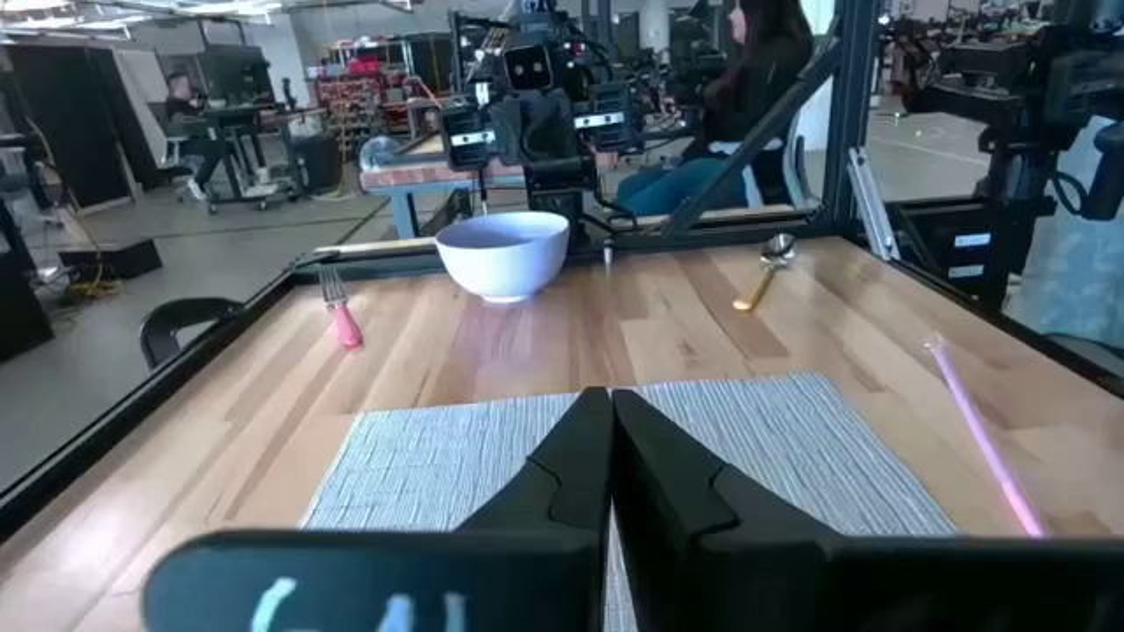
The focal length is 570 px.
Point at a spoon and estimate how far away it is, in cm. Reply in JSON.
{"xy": [770, 272], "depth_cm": 57.2}
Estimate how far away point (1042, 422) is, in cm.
33.6
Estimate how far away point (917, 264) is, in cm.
56.9
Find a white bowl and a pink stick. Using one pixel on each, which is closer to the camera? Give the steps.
White bowl: at (504, 251), depth ~ 53.1 cm
Pink stick: at (984, 438), depth ~ 31.7 cm
Depths: 31.7 < 53.1
Closer: pink stick
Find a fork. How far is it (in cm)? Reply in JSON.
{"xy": [339, 308], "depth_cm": 55.1}
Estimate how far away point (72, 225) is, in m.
3.304
